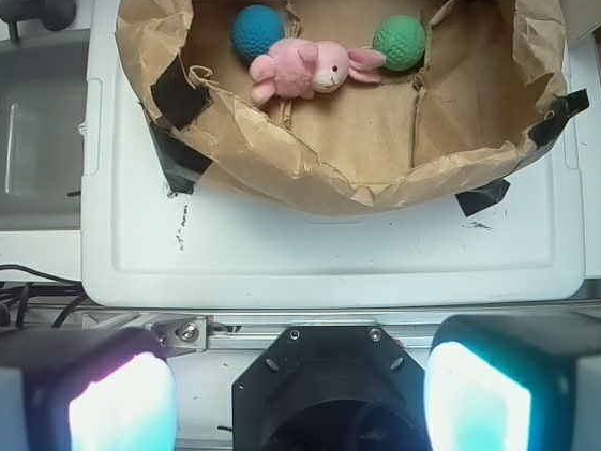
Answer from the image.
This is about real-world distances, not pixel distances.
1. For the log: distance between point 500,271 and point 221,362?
approximately 23.1 cm
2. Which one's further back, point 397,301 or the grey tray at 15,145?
the grey tray at 15,145
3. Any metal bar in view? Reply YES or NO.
YES
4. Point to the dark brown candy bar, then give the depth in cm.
can't see any dark brown candy bar
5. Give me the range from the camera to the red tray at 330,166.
not in frame
